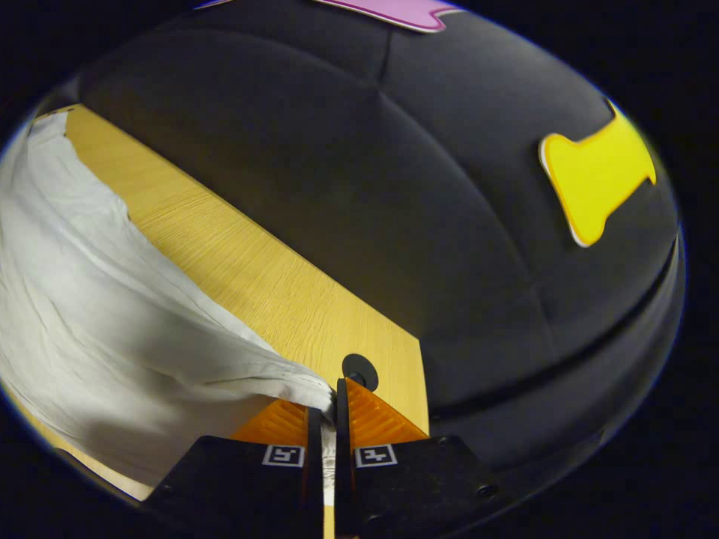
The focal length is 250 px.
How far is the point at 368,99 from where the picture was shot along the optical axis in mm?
168

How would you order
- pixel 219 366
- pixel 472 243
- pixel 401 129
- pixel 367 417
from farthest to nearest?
pixel 472 243
pixel 401 129
pixel 219 366
pixel 367 417

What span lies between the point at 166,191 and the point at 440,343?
49.3 cm

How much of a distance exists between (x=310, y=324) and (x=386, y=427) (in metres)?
0.176

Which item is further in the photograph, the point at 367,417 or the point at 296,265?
the point at 296,265

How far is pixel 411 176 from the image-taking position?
22.3 centimetres

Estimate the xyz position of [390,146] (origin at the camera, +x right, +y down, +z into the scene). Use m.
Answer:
(0.034, -0.136, 0.203)

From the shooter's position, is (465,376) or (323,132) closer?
(323,132)

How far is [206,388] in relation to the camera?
103 millimetres

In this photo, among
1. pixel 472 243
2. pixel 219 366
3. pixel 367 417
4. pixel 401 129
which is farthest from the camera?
pixel 472 243

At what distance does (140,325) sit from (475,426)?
0.501 metres

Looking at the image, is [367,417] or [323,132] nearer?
[367,417]

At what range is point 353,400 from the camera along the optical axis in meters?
0.101

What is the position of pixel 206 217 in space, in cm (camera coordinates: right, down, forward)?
(-17.0, -6.9, 22.3)

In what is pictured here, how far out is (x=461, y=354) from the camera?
1.237 feet

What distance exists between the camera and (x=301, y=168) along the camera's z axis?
227 mm

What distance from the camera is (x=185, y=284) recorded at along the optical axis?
0.453 ft

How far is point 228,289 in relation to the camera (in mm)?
187

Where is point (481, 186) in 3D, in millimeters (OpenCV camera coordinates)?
(134, -99, 218)

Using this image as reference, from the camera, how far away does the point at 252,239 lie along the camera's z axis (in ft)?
0.853

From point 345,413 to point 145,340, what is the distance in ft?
0.408

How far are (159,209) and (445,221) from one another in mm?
311

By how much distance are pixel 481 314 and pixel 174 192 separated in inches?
18.50
